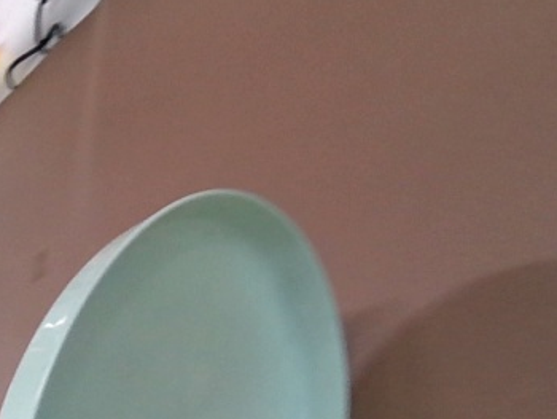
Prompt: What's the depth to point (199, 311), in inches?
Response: About 8 inches.

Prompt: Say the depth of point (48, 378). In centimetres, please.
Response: About 14 centimetres.

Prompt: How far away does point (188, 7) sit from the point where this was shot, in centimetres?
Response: About 49 centimetres.

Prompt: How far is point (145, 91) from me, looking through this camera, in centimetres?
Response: About 50 centimetres.

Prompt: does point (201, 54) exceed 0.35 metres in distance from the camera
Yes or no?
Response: Yes.

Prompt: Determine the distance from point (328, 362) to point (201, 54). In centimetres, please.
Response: About 29 centimetres.

